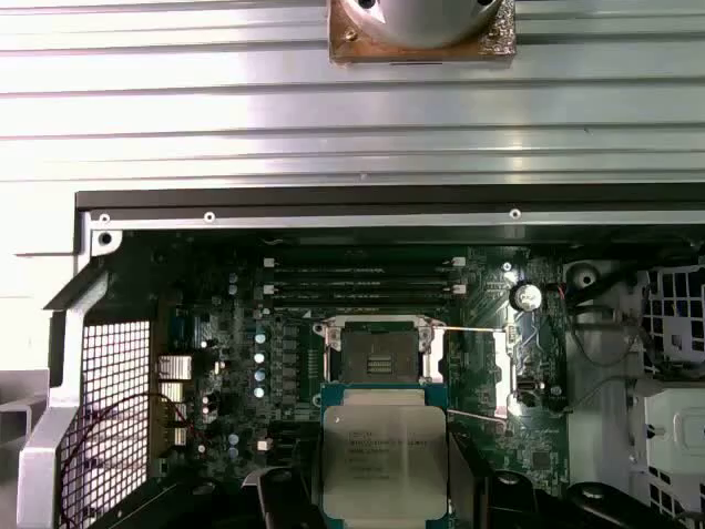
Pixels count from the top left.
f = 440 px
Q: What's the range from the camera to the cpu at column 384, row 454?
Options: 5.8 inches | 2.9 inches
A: 5.8 inches
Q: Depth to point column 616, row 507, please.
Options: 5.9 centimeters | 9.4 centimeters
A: 9.4 centimeters
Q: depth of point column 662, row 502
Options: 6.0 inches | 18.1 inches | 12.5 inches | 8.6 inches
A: 12.5 inches
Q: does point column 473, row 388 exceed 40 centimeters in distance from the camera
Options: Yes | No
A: No
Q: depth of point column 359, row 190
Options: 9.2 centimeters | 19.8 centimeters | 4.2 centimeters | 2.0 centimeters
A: 19.8 centimeters
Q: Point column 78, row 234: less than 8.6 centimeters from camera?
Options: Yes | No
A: No
